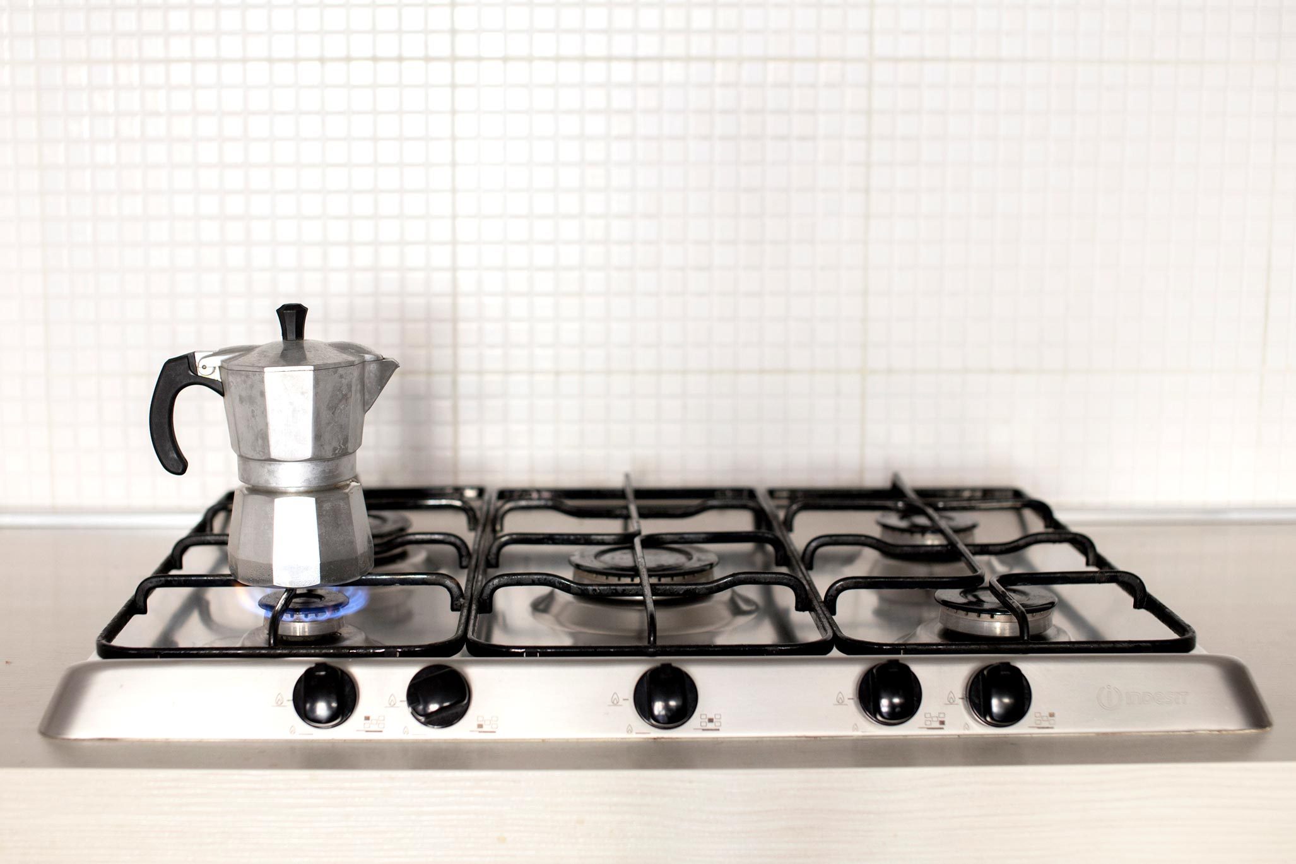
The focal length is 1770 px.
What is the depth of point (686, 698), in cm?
102.0
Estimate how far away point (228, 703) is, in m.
1.020
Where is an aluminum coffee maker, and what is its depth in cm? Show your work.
Pixel: (286, 451)
Endpoints: (279, 308), (315, 583)
Size in the image = √((315 - 279)² + (583 - 308)²) = 277 px
Actual size ≈ 17.4 cm
Depth = focal length · actual size / size in the image = 1770 · 17.4 / 277 = 111.2 cm
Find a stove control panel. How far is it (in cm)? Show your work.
Pixel: (650, 698)
Endpoints: (51, 707), (1257, 698)
Size in the image = √((1257 - 51)² + (707 - 698)²) = 1206 px
Actual size ≈ 70.1 cm
Depth = focal length · actual size / size in the image = 1770 · 70.1 / 1206 = 102.9 cm
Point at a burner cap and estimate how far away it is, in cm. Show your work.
Pixel: (652, 560)
Endpoints: (571, 562), (718, 560)
Size in the image = √((718 - 571)² + (562 - 560)²) = 147 px
Actual size ≈ 9.8 cm
Depth = focal length · actual size / size in the image = 1770 · 9.8 / 147 = 118.0 cm
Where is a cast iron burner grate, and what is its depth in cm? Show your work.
Pixel: (973, 579)
Endpoints: (771, 498), (1195, 633)
Size in the image = √((1195 - 771)² + (633 - 498)²) = 445 px
Actual size ≈ 30.6 cm
Depth = focal length · actual size / size in the image = 1770 · 30.6 / 445 = 121.7 cm
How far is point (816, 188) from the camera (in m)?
1.404
